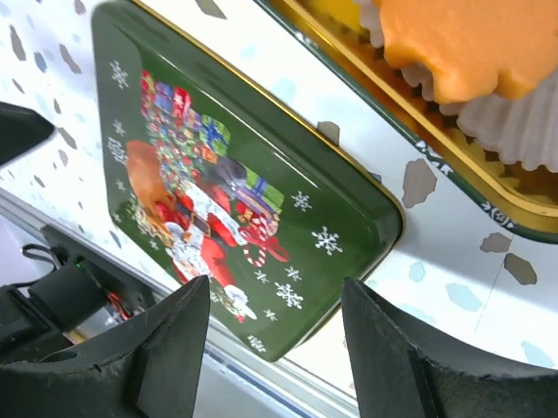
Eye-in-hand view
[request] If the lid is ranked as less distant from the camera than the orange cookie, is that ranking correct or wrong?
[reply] wrong
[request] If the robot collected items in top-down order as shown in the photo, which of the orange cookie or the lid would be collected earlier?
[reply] the orange cookie
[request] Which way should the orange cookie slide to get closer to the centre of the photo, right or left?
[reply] left
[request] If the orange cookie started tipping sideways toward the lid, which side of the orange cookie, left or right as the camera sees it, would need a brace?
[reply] left
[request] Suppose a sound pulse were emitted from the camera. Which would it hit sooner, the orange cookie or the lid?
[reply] the orange cookie
